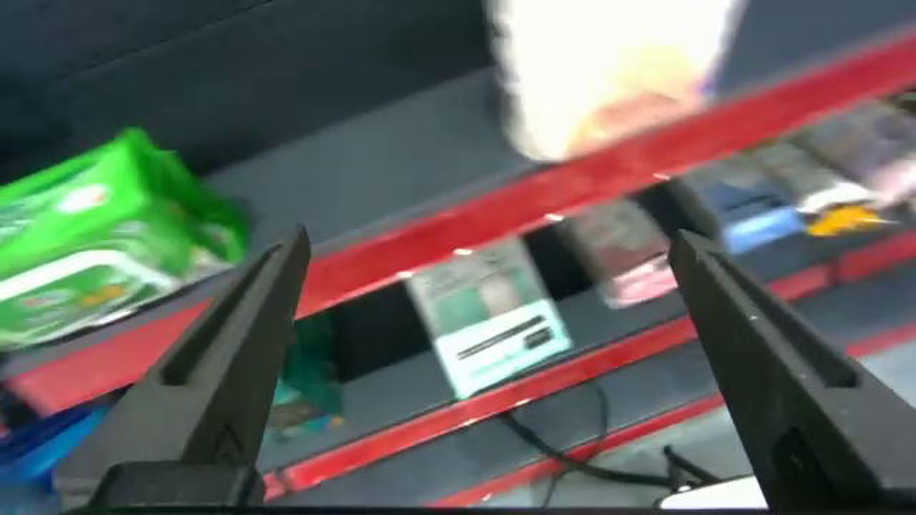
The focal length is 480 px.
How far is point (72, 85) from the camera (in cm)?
47.4
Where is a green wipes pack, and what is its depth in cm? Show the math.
Pixel: (484, 305)
Edge pixels: (432, 340), (543, 288)
Span in the image = sqrt((543 - 432)**2 + (340 - 288)**2) = 123 px
Actual span ~ 16.9 cm
Distance = focal length * actual span / span in the image = 480 * 16.9 / 123 = 66.0 cm
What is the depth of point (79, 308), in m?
0.315
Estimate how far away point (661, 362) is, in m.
1.002
